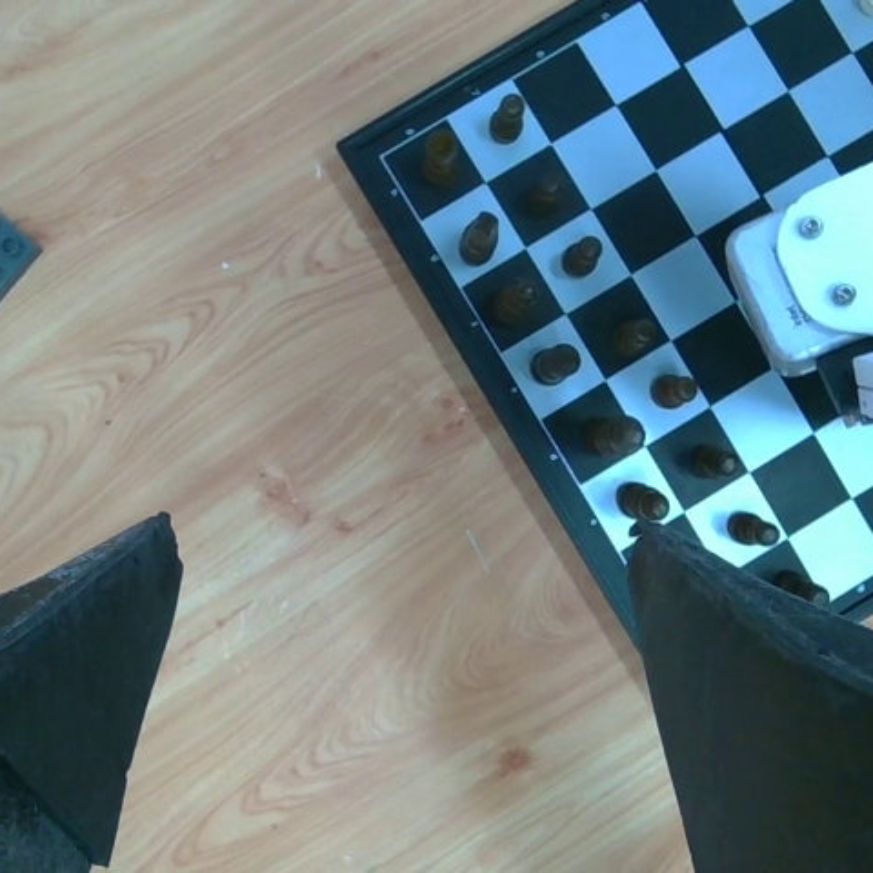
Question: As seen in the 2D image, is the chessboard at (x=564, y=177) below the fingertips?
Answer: no

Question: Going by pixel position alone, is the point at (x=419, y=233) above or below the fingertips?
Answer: above

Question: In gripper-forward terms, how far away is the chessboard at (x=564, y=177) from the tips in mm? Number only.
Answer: 244

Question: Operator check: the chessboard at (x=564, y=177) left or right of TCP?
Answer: right

